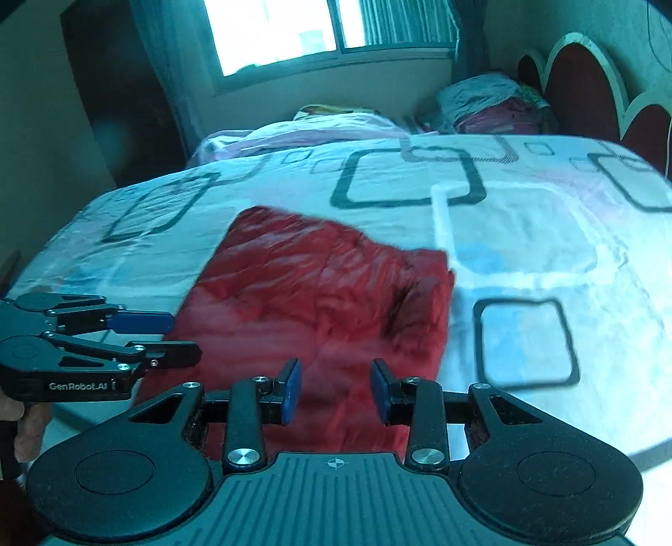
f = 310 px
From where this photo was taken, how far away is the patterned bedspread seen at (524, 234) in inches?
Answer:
Somewhere near 14.5 inches.
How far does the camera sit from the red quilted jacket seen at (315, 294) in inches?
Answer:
It's 11.6 inches away.
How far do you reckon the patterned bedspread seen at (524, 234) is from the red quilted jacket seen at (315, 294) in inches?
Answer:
approx 11.4 inches
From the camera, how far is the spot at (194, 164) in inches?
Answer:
About 48.1 inches.
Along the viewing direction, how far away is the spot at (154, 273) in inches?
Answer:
That's 17.6 inches.
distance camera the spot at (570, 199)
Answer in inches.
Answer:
Maybe 16.2 inches.
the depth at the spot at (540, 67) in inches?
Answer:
The depth is 42.1 inches.
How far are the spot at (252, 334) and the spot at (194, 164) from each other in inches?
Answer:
Roughly 49.5 inches.
